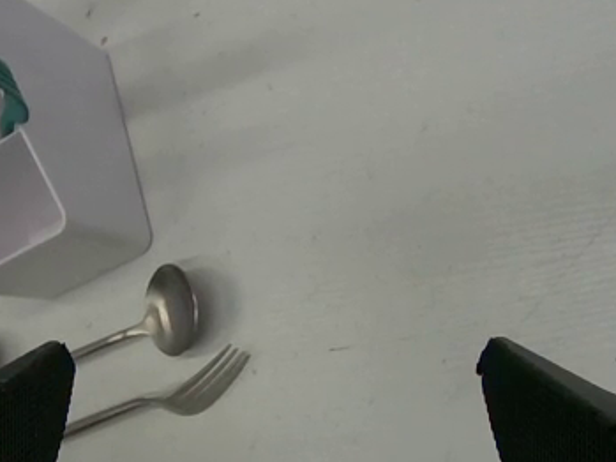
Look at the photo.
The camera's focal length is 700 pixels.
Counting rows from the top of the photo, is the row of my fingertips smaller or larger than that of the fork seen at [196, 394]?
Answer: smaller
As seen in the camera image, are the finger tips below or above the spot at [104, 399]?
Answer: above
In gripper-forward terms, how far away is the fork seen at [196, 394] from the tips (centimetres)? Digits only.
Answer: 9.8
